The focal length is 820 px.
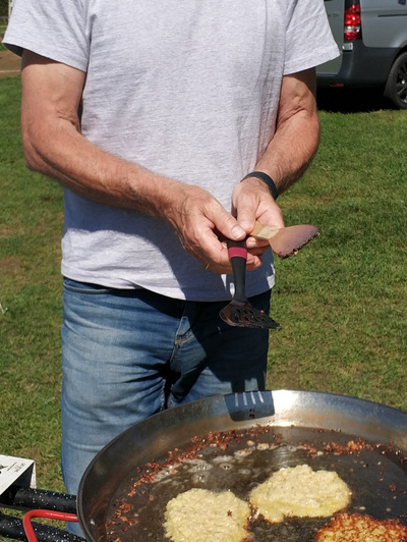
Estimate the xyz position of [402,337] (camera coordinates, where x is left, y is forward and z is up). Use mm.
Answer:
(-1322, 5374, -443)

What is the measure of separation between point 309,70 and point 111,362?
3.11 feet

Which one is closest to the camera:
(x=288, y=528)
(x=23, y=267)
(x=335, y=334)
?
(x=288, y=528)

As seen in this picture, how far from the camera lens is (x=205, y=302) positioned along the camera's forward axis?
6.92 feet

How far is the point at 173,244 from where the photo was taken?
2041 millimetres

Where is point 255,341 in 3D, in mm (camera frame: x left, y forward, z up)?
(-145, 2242, -194)

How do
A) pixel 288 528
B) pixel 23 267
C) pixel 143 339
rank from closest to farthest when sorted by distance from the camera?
1. pixel 288 528
2. pixel 143 339
3. pixel 23 267

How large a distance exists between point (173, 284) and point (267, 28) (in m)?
0.69

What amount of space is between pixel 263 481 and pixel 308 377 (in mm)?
3144

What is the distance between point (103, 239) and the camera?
2045 mm

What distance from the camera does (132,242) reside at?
2029mm

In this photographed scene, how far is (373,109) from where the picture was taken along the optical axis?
39.8 feet

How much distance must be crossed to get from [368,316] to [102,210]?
3.96 metres

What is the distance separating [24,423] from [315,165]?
589cm

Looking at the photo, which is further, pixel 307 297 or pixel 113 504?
pixel 307 297

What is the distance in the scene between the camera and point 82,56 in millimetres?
1941

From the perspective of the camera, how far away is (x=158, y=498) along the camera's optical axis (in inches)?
70.3

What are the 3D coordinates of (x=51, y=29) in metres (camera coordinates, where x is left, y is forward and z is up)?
(0.35, 1.90, 0.56)

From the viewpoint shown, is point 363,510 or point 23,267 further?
point 23,267

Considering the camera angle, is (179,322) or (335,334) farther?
(335,334)

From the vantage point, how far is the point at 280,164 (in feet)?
6.85

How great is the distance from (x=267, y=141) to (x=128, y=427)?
0.84 m

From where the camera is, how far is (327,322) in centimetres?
567
